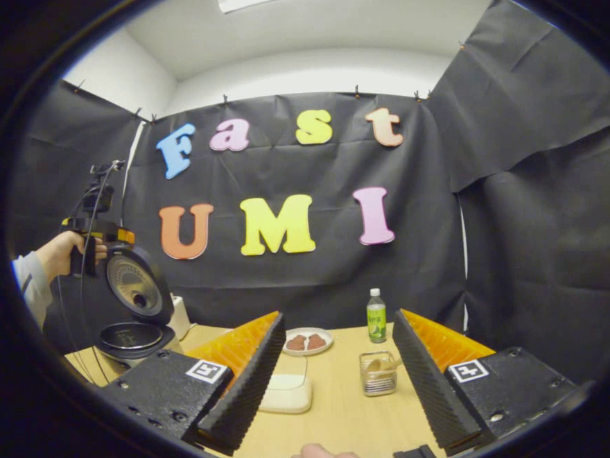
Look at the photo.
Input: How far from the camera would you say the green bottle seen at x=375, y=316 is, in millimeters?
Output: about 644 millimeters
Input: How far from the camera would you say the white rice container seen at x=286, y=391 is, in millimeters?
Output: about 311 millimeters
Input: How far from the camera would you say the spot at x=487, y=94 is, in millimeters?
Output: about 486 millimeters
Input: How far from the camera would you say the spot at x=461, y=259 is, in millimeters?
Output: about 897 millimeters
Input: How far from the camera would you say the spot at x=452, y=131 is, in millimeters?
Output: about 835 millimeters
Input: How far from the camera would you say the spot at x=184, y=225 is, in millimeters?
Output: about 1036 millimeters
